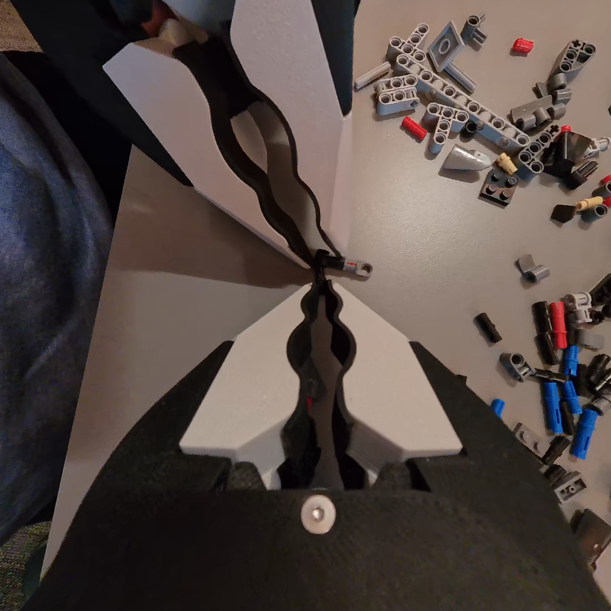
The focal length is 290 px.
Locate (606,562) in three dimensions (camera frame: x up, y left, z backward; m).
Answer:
(-0.122, -0.143, -0.126)

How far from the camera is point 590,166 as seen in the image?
0.488ft

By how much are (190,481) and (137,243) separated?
14.5 centimetres

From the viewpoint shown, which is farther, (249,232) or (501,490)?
(249,232)

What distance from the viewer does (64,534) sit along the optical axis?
144 mm

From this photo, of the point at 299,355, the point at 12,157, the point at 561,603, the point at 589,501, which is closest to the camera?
the point at 561,603

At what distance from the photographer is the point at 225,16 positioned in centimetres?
10.0

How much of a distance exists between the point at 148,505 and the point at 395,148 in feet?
0.61

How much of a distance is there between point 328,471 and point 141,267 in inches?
5.70

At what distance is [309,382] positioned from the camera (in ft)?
0.47

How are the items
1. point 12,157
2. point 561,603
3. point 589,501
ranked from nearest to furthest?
1. point 561,603
2. point 589,501
3. point 12,157

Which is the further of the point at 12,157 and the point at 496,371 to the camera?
the point at 12,157

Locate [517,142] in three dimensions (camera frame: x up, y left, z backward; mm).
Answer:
(88, -115, -153)

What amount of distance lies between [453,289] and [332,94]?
0.11m

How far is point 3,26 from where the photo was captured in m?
1.15

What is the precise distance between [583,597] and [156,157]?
15.5 centimetres

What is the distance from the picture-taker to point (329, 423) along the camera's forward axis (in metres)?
0.14

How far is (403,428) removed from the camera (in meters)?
0.07

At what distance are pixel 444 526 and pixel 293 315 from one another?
0.241 ft

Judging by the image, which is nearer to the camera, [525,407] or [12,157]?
[525,407]

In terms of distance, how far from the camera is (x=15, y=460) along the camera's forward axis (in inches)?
6.44

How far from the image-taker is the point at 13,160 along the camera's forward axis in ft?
0.57

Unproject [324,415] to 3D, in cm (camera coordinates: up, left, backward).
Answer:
(-5.6, -1.1, -14.6)
